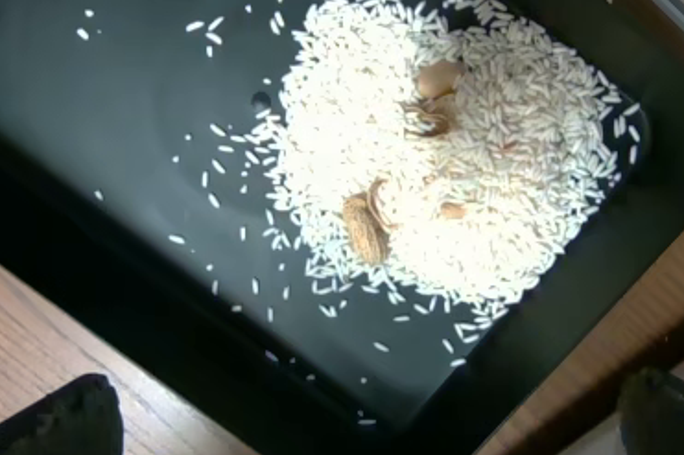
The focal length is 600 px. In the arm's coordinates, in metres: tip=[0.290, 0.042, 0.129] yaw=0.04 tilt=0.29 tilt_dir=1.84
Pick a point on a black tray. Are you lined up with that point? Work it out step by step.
Black tray: at (35, 116)
Spot straight below the gripper: (387, 221)
Offset right in the image ≈ -0.141 m
Offset up in the image ≈ 0.037 m
Image right, in the arm's axes = (cos(yaw), sin(yaw)) = (cos(0.04), sin(0.04)) = (0.999, 0.040)
Image up, in the arm's axes = (-sin(yaw), cos(yaw)) = (-0.040, 0.999)
Move = offset right · image right + offset up · image up = -0.141 · (0.999, 0.040) + 0.037 · (-0.040, 0.999) = (-0.142, 0.031) m
New position = tip + move = (0.290, 0.042) + (-0.142, 0.031) = (0.148, 0.073) m
Distance to move = √((-0.142)² + 0.031²) = 0.145 m
Lined up (within 0.02 m)? 0.145 ≥ 0.02, so no
